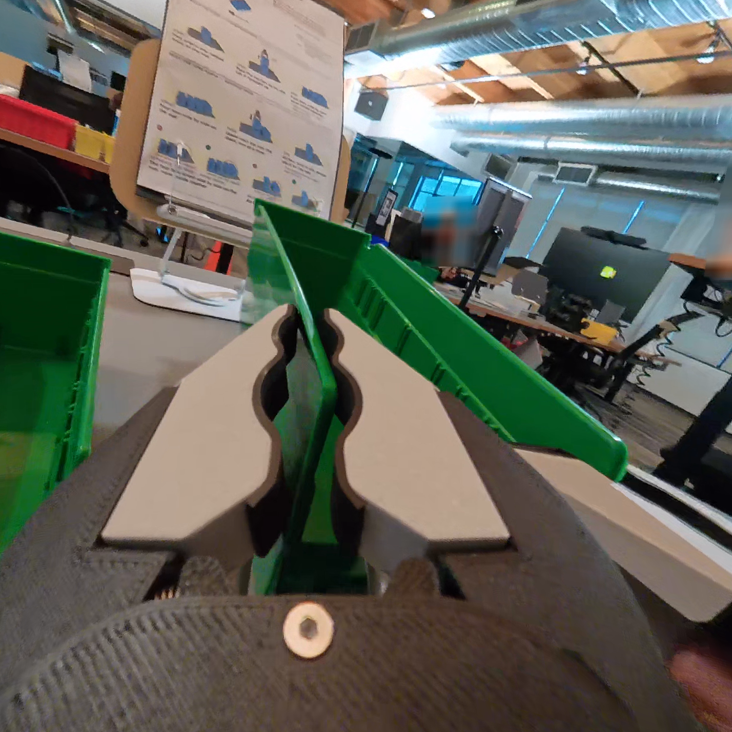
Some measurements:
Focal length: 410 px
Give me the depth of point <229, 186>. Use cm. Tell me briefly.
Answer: In camera coordinates, point <229, 186> has a depth of 54.7 centimeters.
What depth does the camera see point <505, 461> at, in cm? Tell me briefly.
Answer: Measured from the camera, point <505, 461> is 8.2 centimeters away.
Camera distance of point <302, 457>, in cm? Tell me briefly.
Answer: Point <302, 457> is at a depth of 11.6 centimeters.
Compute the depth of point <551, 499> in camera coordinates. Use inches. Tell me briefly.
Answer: The z-distance from the camera to point <551, 499> is 3.0 inches.
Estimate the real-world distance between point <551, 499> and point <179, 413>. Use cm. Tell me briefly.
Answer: The segment joining point <551, 499> and point <179, 413> has a length of 7.3 centimeters.
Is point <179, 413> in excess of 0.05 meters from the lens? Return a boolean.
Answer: True
